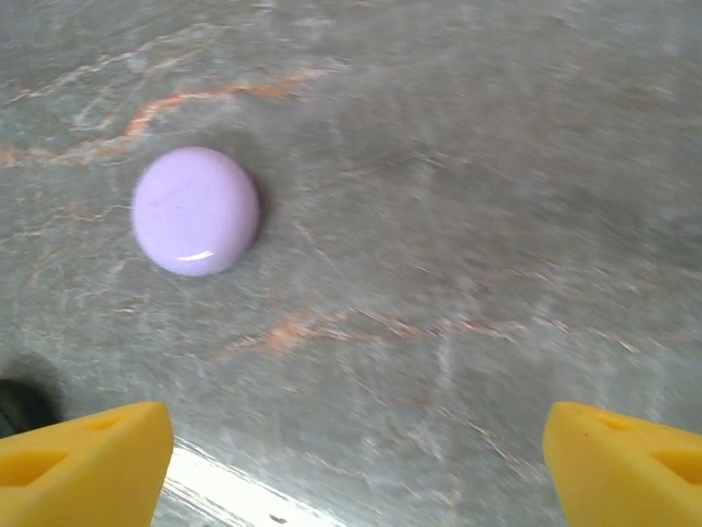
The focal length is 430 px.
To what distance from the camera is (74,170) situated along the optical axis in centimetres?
19.3

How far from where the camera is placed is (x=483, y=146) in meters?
0.156

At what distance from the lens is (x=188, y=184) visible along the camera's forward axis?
0.158 meters

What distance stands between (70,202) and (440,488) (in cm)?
19.7

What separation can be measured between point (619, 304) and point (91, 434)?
0.154 meters

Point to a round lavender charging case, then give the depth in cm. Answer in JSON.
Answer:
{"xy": [195, 210], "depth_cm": 15.7}

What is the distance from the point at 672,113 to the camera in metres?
0.144

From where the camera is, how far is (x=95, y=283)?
0.188m

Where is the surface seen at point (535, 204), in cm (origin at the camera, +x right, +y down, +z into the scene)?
(6.4, -2.0, 15.2)

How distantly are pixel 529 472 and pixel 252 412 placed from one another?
10.4cm

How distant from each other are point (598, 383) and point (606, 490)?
0.084 meters

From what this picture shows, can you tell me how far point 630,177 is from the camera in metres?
0.146

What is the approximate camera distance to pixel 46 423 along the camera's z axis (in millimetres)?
186

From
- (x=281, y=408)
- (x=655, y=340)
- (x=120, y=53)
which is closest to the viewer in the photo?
(x=655, y=340)

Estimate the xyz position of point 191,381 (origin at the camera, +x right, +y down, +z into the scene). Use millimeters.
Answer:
(-68, 50, 176)

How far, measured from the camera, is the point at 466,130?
158 millimetres

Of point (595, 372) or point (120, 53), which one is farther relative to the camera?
point (120, 53)

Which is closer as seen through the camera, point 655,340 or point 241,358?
point 655,340
